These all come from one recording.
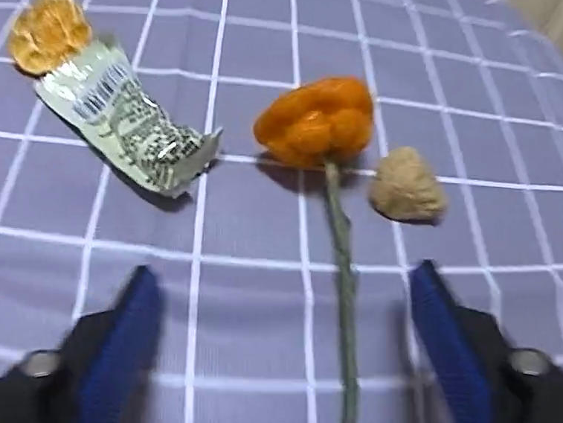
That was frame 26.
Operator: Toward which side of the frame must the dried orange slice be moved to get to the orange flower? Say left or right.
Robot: right
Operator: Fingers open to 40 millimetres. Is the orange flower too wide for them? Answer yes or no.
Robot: No.
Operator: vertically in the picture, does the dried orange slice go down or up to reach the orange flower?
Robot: down
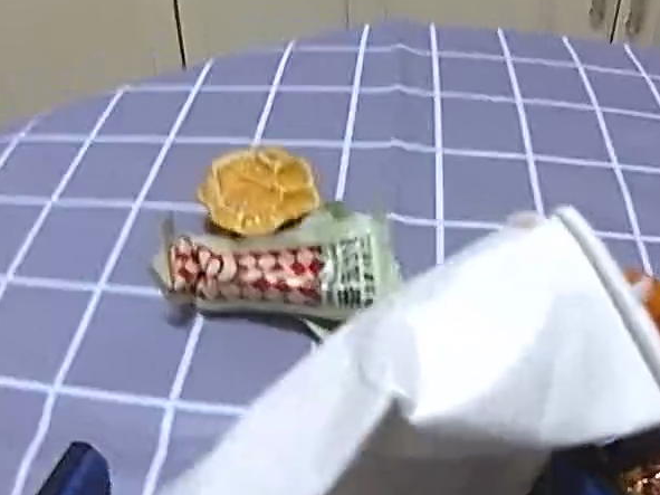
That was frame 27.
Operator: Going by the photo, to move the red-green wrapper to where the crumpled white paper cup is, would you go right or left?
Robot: right
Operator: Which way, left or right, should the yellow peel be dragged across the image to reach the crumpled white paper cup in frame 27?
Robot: right
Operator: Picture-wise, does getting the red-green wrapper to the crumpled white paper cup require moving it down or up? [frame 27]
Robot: down
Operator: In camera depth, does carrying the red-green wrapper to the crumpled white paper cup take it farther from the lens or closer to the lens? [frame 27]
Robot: closer
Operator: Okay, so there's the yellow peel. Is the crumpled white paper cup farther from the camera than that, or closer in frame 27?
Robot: closer
